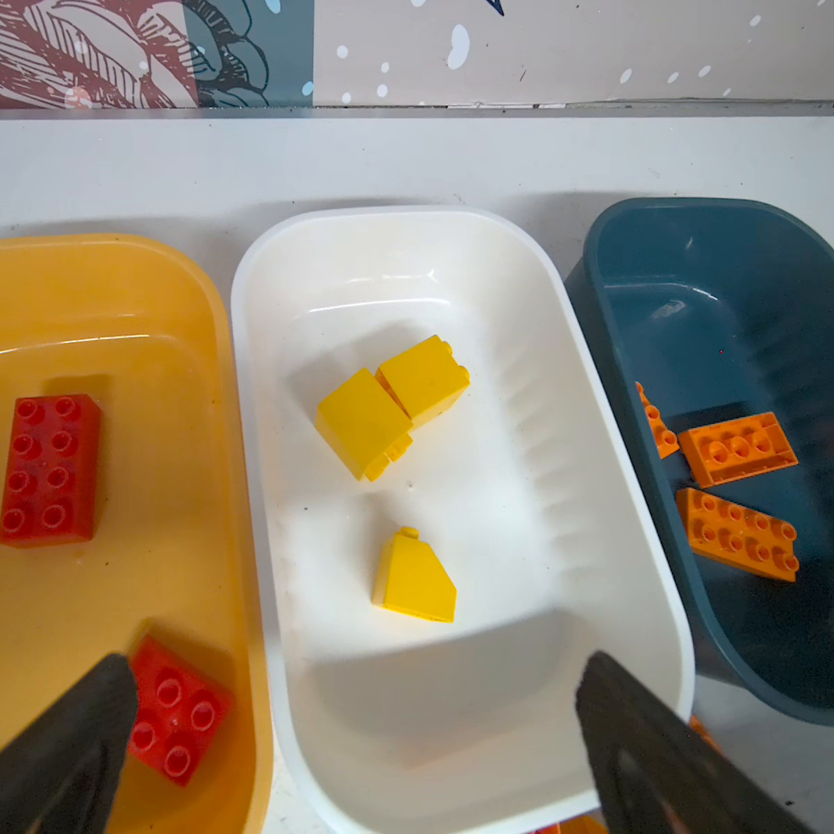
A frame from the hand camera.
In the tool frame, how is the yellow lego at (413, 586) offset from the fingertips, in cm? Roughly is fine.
3 centimeters to the right, 7 centimeters down, 9 centimeters forward.
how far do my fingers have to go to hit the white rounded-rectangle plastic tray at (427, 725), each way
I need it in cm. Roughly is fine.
3 centimeters to the right, 13 centimeters down, 7 centimeters forward.
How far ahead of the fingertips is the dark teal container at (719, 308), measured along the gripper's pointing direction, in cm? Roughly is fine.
Around 25 centimeters.
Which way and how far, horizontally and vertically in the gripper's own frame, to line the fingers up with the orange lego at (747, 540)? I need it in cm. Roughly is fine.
22 centimeters to the right, 9 centimeters down.
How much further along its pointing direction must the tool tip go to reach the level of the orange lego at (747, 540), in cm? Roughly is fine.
Around 14 centimeters.
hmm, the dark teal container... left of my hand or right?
Right.
